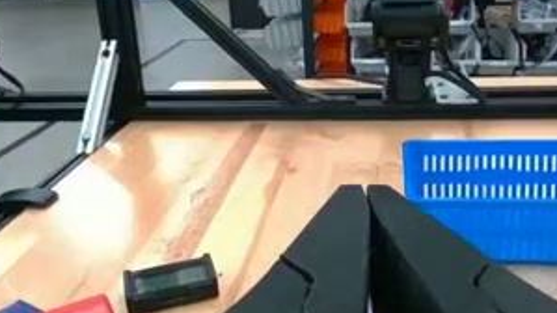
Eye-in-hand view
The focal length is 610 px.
> Pixel (470, 125) — depth?
1. 1367 millimetres 2. 683 millimetres
2. 683 millimetres
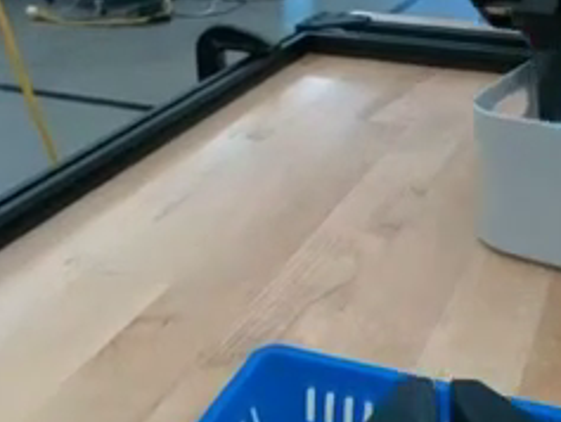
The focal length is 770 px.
> Pixel (358, 50) — depth?
1. 3266 millimetres 2. 787 millimetres 3. 1604 millimetres 4. 6652 millimetres
2. 787 millimetres
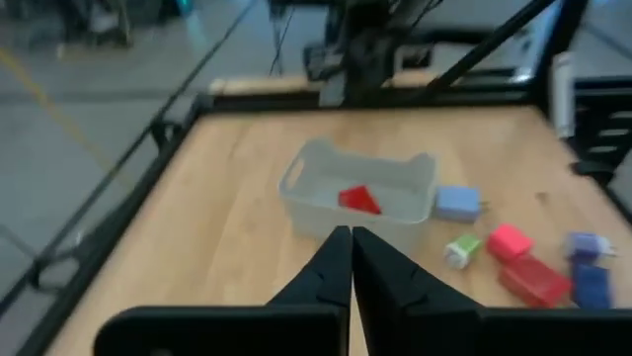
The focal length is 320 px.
> Pixel (229, 120) — depth?
1. 331 millimetres 2. 701 millimetres
2. 701 millimetres
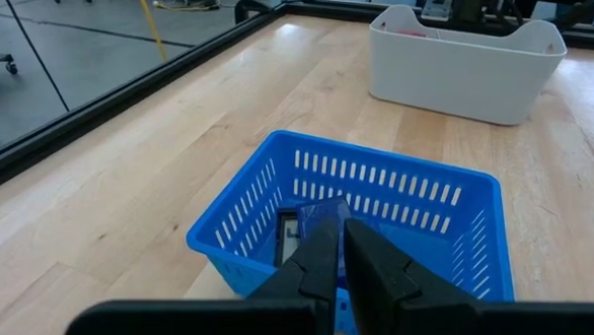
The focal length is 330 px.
> Pixel (397, 229) — depth?
1. 432 millimetres 2. 245 millimetres
2. 245 millimetres
